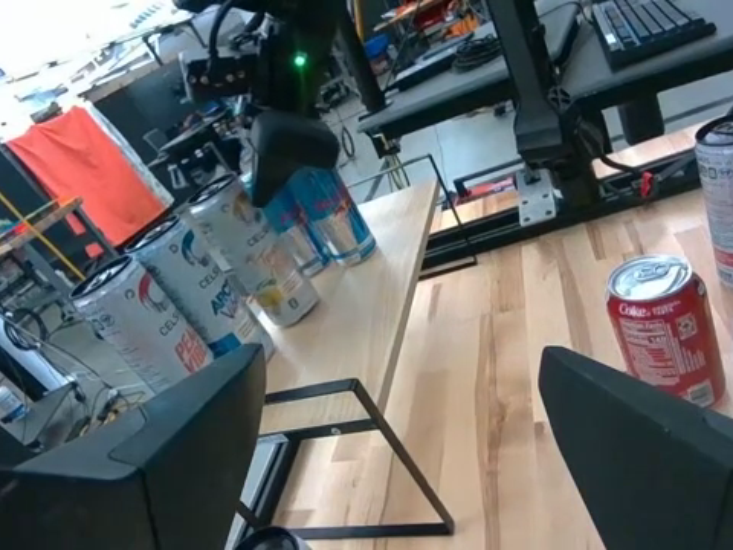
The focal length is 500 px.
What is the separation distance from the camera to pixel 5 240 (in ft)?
11.484

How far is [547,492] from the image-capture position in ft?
1.302

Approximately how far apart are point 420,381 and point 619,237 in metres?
0.305

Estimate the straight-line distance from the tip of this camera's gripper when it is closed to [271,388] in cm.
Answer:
34.7

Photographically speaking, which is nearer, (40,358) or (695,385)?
(695,385)

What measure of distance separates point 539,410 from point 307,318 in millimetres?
242

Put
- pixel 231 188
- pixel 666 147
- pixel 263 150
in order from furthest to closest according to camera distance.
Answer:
pixel 666 147
pixel 231 188
pixel 263 150

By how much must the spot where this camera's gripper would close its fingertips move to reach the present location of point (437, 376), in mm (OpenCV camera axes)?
(73, 96, 459)

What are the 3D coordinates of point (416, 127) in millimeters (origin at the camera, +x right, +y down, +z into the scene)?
(110, -329, 1110)

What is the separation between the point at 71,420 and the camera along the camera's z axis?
9.551ft

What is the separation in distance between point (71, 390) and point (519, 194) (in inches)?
129.91

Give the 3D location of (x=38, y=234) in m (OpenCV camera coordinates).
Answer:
(-2.330, -0.287, 3.454)

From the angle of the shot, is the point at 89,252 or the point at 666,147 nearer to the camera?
the point at 666,147

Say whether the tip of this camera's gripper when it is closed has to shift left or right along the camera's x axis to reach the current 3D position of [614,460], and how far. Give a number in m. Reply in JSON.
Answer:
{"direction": "right", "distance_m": 0.032}

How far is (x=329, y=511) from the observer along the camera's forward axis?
1.588 ft

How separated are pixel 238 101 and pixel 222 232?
0.121 meters

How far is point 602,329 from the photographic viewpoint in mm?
509

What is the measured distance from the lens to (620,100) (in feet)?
2.889

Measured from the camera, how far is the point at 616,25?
38.75 inches

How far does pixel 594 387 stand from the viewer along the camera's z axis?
0.282 feet

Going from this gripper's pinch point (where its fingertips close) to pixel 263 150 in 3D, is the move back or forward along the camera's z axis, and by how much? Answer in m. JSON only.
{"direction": "forward", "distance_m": 0.236}

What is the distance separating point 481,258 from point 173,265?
457 millimetres

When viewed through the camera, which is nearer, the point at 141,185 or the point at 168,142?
the point at 168,142

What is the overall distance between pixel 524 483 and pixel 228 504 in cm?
38.8

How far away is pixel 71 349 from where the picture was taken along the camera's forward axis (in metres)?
3.906

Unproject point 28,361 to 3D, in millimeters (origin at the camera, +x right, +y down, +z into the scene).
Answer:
(-2143, 547, 3065)

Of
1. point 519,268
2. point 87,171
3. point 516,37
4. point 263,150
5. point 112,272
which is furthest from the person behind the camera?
point 87,171
